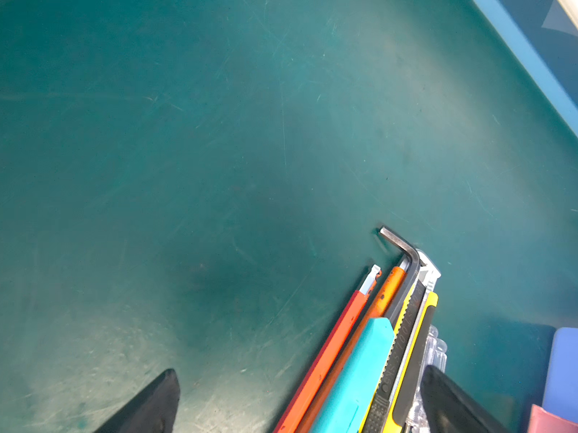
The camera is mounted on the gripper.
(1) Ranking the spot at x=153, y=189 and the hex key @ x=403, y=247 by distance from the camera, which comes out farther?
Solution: The hex key @ x=403, y=247
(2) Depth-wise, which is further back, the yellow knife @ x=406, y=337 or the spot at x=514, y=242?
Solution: The spot at x=514, y=242
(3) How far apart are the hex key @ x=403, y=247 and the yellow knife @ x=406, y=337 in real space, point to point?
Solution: ~6.8 centimetres
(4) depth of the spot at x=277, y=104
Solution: ~20.1 centimetres
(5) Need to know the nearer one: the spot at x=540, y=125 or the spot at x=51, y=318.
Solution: The spot at x=51, y=318
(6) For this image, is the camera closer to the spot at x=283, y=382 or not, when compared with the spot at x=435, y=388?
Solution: No
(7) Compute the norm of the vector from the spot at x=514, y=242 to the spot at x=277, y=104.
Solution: ~30.0 centimetres
